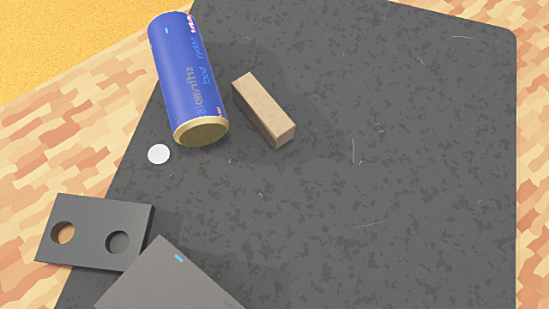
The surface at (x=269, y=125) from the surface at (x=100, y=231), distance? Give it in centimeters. 17.7
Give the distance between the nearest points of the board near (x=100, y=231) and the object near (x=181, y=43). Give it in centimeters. 6.1
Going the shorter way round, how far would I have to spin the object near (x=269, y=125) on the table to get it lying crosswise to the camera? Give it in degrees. 53
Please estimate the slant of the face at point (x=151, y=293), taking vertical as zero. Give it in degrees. 68
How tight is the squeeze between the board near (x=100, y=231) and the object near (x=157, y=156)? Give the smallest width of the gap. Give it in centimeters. 4.3
